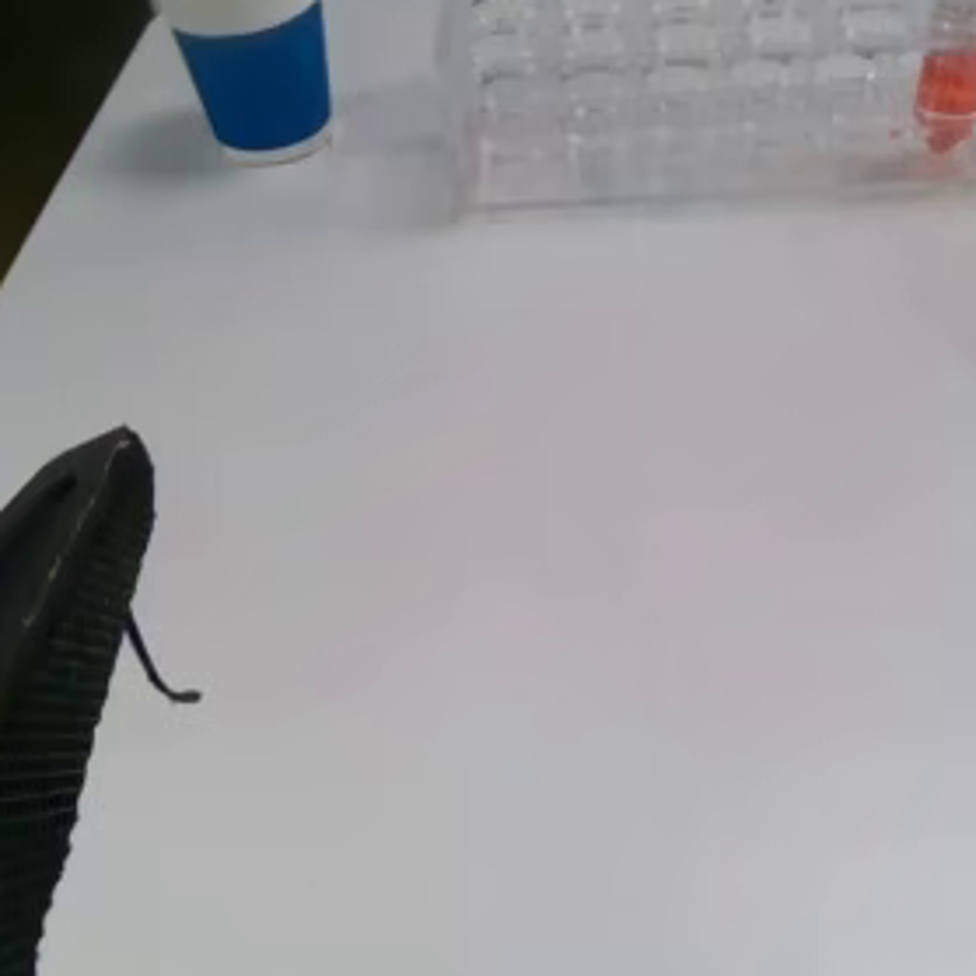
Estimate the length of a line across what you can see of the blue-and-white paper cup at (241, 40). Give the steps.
Actual span ≈ 6.3 cm
Edges: (180, 46), (323, 33)
Apparent span = √((323 − 180)² + (46 − 33)²) = 144 px
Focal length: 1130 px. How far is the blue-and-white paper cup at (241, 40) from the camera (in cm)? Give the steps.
Distance = focal length × actual span / apparent span = 1130 × 6.3 / 144 = 49.4 cm
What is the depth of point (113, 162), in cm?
56.0
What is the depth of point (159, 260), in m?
0.500
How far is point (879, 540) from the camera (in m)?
0.359
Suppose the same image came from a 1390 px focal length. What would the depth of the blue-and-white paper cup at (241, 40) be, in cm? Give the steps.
Distance = focal length × actual span / apparent span = 1390 × 6.3 / 144 = 60.8 cm
